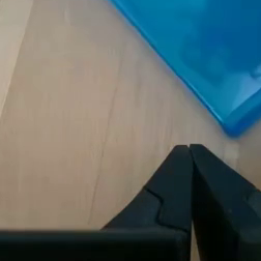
Input: I want to know how far the spot at pixel (175, 89) is from the camera. Give it in m.
Output: Approximately 0.10 m.
Input: How much distance separates the camera from the spot at pixel (72, 29), in m?
Output: Approximately 0.12 m.
Input: Is the spot at pixel (226, 196) located more distant from the camera compared to the spot at pixel (188, 64)?
Output: No.
Input: Looking at this photo, what's the depth of the spot at pixel (68, 65), in m?
Output: Approximately 0.11 m.
Input: Distance, the spot at pixel (89, 151) to the spot at pixel (68, 65), in m?
Output: Approximately 0.03 m.
Input: Less than 0.3 m between the lens and the spot at pixel (36, 156)?
Output: Yes.
